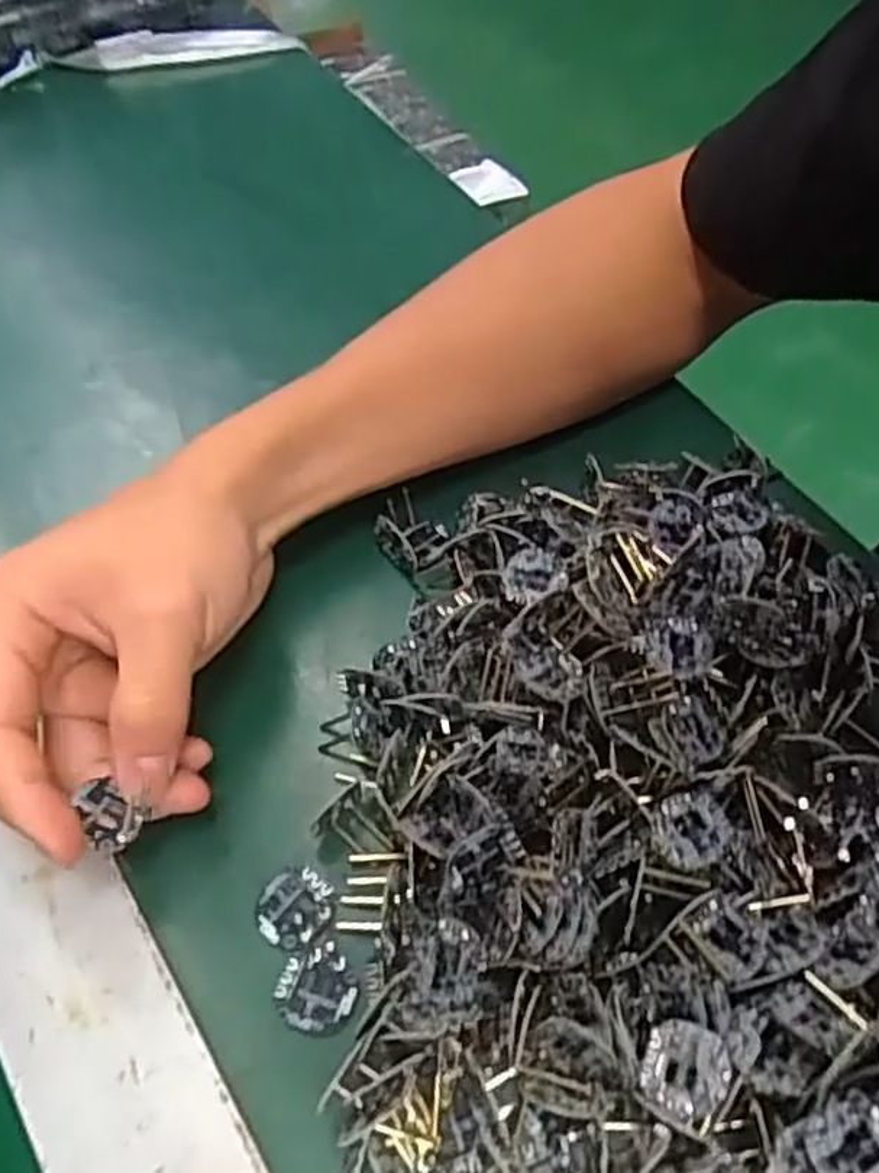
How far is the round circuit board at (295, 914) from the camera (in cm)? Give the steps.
Endpoints: (295, 867), (295, 952)
True size: about 2.7 cm
Size in the image = 952 - 867 = 85 px
Focal length: about 920 px
Depth = focal length * true size / size in the image = 920 * 2.7 / 85 = 29.2 cm
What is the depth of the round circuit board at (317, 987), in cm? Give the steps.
Endpoints: (292, 953), (340, 1029)
True size: about 2.7 cm
Size in the image = sqrt((340 - 292)^2 + (1029 - 953)^2) = 90 px
Depth = focal length * true size / size in the image = 920 * 2.7 / 90 = 27.6 cm
